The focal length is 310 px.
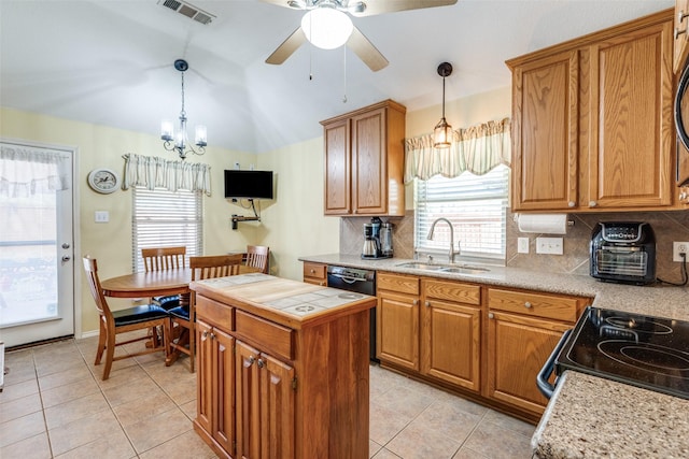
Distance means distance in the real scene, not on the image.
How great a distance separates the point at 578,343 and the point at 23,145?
184 inches

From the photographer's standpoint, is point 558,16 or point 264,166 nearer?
point 558,16

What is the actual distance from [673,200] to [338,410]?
2075 millimetres

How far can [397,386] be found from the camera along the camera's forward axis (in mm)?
2492

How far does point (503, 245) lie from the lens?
2.68 metres

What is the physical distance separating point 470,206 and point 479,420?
1.72 meters

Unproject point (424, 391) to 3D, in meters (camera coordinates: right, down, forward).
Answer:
(0.62, 1.25, 2.41)

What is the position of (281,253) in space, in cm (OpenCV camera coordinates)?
(-95, 36, 472)

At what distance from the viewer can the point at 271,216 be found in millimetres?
4867

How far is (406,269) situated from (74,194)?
3629 millimetres

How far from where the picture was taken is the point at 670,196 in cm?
170

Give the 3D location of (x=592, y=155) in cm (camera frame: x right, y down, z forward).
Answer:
(152, -46, 192)

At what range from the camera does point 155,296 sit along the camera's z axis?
8.45 feet

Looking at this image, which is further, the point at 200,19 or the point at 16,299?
the point at 16,299

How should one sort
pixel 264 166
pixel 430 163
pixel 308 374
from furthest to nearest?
pixel 264 166, pixel 430 163, pixel 308 374

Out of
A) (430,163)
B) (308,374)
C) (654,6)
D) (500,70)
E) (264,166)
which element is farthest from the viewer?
(264,166)

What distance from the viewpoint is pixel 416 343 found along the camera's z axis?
8.13 ft

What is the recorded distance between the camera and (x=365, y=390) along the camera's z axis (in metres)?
1.46

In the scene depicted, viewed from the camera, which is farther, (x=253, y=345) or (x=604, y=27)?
(x=604, y=27)

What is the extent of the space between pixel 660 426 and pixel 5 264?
4670mm

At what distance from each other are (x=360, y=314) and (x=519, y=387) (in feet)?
4.40

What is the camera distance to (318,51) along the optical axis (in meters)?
2.84

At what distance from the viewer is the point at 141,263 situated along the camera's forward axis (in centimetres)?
390
